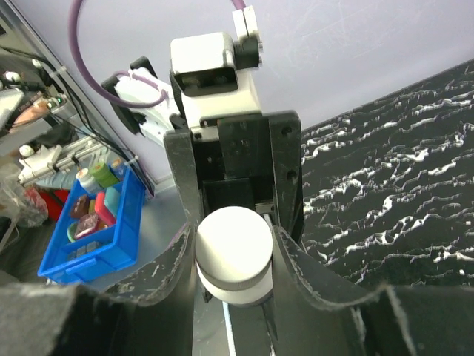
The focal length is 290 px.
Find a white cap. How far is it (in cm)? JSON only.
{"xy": [234, 240], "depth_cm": 12.9}
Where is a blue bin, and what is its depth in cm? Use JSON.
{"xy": [117, 252], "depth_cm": 59.8}
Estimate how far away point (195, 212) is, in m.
0.21
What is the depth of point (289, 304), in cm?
8.8
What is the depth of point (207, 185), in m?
0.24
